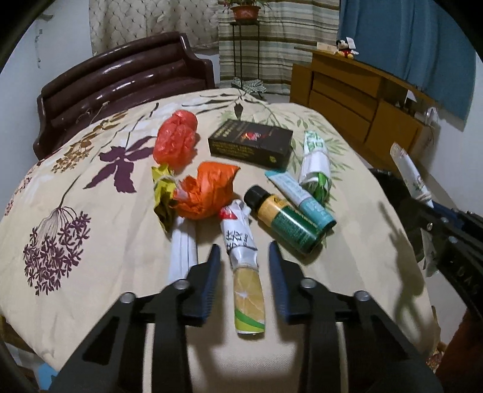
What distance is there between the red bag at (177, 141) and the floral bedspread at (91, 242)? Reply in plain English. distance from the red bag at (177, 141) to the floral bedspread is roughly 14.2 centimeters
What distance is there between the black box at (251, 142) and the green can at (287, 219)? Reply in plain English. distance from the black box to the green can is roughly 10.1 centimeters
What distance is there between the flat white packet at (181, 254) and the teal tube at (302, 196)? Reply in plain English. distance from the flat white packet to the teal tube is roughly 10.9 centimeters
What distance is there between the yellow wrapper at (163, 193) and the orange bag at (208, 190)? Reply in plain English. distance from the yellow wrapper to the orange bag at (208, 190) is roughly 3.6 centimeters
closer to camera: the red bag at (177, 141) or the green-white roll? Reply in plain English. In this photo, of the red bag at (177, 141) and the green-white roll, the one closer to the camera is the green-white roll.
distance from camera to the flat white packet? Reply in plain English. The picture puts the flat white packet at a depth of 12.9 centimeters.
To grasp the green can, what opening width is needed? Reply in plain English. The green can is roughly 2.3 centimeters across.
